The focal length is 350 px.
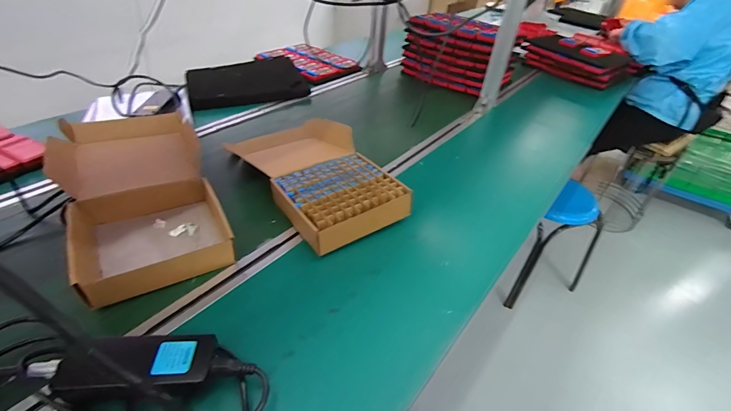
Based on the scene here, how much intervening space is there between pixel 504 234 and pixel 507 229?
0.057 ft

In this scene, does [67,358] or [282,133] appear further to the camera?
[282,133]

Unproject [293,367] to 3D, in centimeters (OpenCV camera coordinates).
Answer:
(-9.3, 21.2, 46.1)

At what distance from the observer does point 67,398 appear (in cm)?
38.9

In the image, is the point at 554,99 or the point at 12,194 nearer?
the point at 12,194

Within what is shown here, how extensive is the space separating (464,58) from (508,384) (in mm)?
1138

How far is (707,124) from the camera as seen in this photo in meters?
1.515

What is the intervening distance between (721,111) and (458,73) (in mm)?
1206

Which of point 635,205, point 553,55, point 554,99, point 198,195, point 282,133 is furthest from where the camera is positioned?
point 635,205

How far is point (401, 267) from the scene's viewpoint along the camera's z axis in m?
0.599

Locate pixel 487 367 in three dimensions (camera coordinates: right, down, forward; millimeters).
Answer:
(445, 590, 1288)

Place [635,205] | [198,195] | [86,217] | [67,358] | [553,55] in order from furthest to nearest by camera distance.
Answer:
1. [635,205]
2. [553,55]
3. [198,195]
4. [86,217]
5. [67,358]

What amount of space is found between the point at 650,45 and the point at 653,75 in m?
0.190

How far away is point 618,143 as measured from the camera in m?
1.719

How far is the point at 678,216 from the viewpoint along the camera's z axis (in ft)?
6.810

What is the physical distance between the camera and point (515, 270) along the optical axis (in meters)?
1.456

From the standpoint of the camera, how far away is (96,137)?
2.294ft

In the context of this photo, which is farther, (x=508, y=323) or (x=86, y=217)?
(x=508, y=323)

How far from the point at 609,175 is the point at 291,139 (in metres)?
1.776

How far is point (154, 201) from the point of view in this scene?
0.631 m

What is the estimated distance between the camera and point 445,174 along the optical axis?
824 millimetres

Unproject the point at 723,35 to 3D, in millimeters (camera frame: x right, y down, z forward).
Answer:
(1390, -659, 1370)

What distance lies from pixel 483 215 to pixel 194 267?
52.9 cm
